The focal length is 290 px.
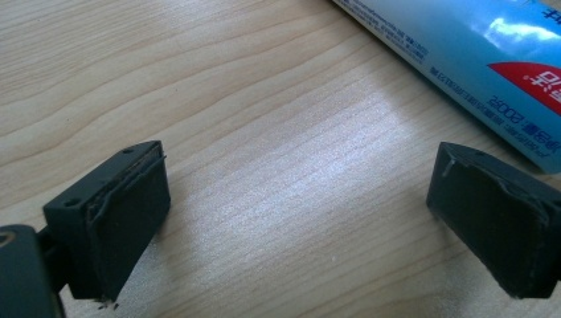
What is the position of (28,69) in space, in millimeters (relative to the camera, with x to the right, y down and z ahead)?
(-107, -38, 121)

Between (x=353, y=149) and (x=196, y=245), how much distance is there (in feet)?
0.22

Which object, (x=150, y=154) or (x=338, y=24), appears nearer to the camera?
(x=150, y=154)

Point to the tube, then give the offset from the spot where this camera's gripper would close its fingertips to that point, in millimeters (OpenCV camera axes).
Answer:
(463, 60), offset (54, -36, -13)

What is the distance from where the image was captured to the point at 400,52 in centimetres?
11.9

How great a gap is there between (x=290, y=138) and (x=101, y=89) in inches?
3.17

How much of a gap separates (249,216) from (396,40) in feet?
0.30

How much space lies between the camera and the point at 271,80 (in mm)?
121

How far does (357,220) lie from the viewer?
0.10 meters

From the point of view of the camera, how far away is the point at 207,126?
112mm

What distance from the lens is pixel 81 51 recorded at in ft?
0.41

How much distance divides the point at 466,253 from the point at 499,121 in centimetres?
4.8

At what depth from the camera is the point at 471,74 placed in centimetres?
9.9

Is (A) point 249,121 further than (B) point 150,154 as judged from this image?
Yes

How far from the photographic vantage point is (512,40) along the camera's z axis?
89mm

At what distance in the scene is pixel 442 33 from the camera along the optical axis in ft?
0.33

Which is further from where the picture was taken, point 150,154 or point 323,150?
point 323,150

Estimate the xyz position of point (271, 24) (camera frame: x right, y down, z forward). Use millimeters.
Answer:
(-4, -63, 134)
